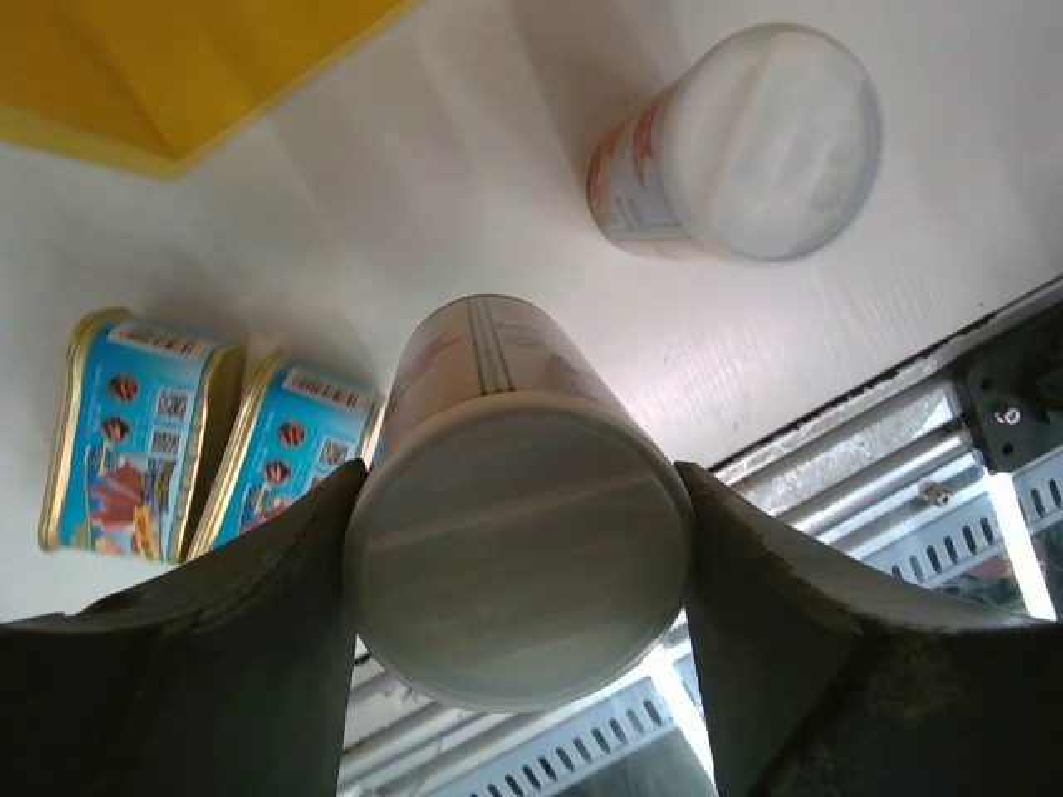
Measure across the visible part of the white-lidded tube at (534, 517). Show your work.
True span ≈ 5.9 cm
Endpoints: (376, 468), (688, 566)
Apparent span = √((688 - 376)² + (566 - 468)²) = 327 px
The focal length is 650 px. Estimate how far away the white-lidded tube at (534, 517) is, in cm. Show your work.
Depth = focal length · true span / apparent span = 650 · 5.9 / 327 = 11.7 cm
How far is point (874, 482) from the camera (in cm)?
34.5
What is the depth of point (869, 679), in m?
0.064
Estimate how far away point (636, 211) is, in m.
0.225
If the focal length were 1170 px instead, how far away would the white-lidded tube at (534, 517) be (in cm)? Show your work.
Depth = focal length · true span / apparent span = 1170 · 5.9 / 327 = 21.1 cm
